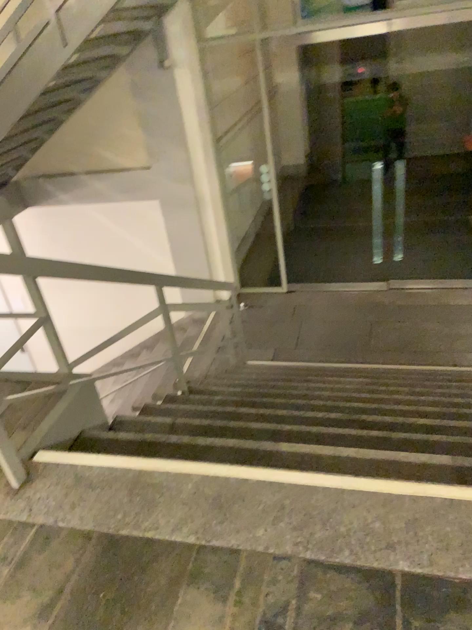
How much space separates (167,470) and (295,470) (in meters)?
0.48

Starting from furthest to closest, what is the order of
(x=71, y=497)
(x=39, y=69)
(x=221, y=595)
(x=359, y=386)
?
(x=39, y=69), (x=359, y=386), (x=71, y=497), (x=221, y=595)

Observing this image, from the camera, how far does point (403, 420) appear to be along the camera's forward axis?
2691 millimetres

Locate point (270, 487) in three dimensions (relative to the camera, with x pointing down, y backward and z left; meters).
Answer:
(0.62, -1.82, -0.12)

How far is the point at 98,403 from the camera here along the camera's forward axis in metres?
2.58

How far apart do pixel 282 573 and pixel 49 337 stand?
4.80 ft

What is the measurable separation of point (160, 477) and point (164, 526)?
22 centimetres

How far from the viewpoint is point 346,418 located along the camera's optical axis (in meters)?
2.78

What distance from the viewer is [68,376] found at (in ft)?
8.32

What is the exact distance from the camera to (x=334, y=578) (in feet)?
4.82

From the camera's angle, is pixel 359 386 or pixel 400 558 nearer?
pixel 400 558

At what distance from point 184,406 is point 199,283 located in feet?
3.42

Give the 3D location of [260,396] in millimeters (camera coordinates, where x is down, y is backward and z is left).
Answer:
(572, -3402, -167)

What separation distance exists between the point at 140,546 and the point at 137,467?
340 mm

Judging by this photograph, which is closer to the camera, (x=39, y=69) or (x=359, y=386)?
(x=359, y=386)

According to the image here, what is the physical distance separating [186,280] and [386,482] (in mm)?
2091

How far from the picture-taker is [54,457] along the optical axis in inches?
80.8

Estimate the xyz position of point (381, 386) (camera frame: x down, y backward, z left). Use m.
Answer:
(0.56, -3.72, -1.04)

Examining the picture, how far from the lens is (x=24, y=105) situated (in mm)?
4285

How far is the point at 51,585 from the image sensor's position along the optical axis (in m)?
1.57

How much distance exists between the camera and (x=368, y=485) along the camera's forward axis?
1815mm

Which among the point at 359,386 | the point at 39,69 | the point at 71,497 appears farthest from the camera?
the point at 39,69
